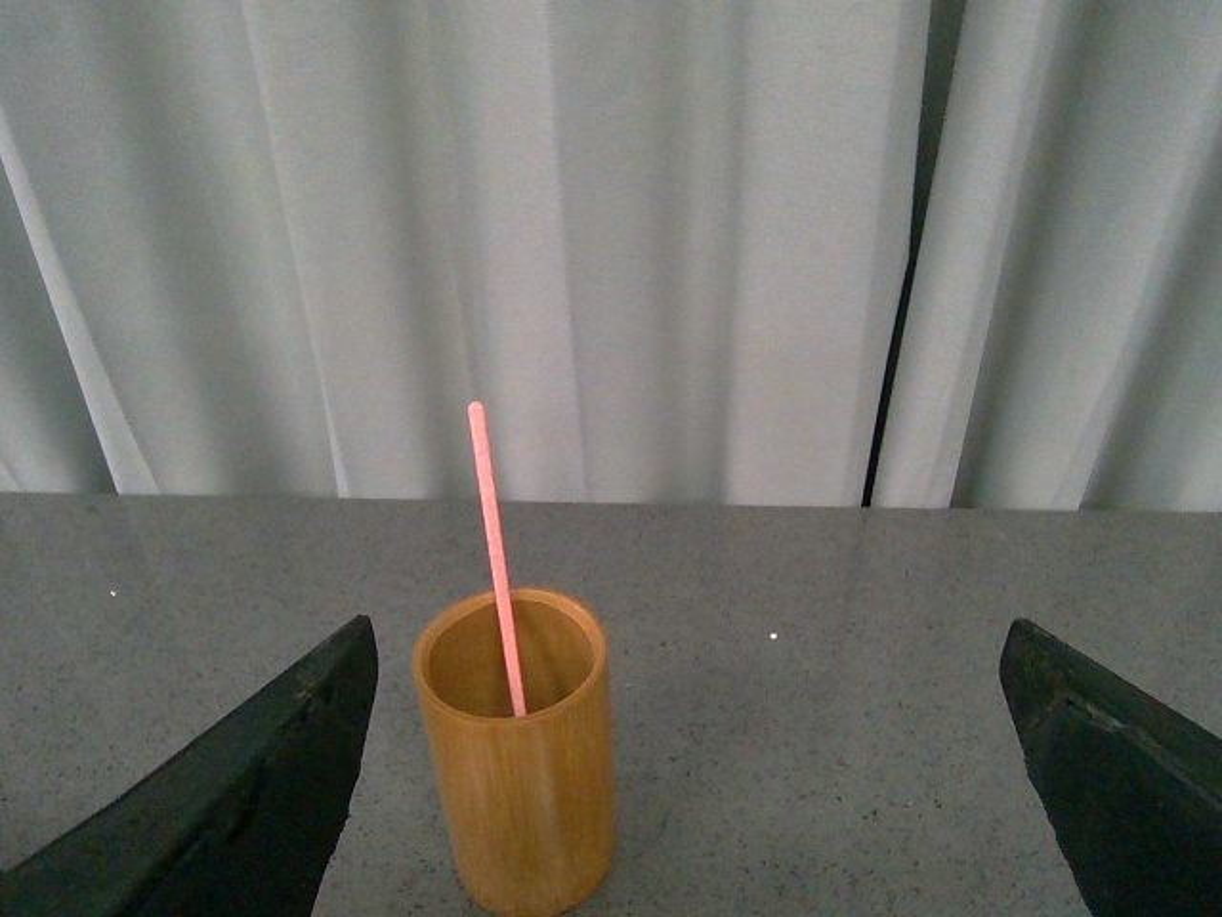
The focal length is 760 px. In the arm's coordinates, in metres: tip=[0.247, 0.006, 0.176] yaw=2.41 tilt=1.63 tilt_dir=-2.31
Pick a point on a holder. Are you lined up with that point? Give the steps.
Holder: pixel (518, 751)
Going straight down, the gripper lands: below the picture
Gap right in the picture ≈ -0.047 m
Gap up in the picture ≈ 0.132 m
Picture right, in the arm's axes = (cos(yaw), sin(yaw)) = (cos(2.41), sin(2.41)) = (-0.744, 0.668)
Picture up, in the arm's axes = (-sin(yaw), cos(yaw)) = (-0.668, -0.744)
Move = gap right * picture right + gap up * picture up = -0.047 * (-0.744, 0.668) + 0.132 * (-0.668, -0.744) = (-0.053, -0.130) m
Target = tip + move = (0.247, 0.006) + (-0.053, -0.130) = (0.194, -0.124) m
Distance to move = sqrt((-0.053)^2 + (-0.130)^2) = 0.140 m
Lined up (within 0.02 m)? 0.140 >= 0.02, so no
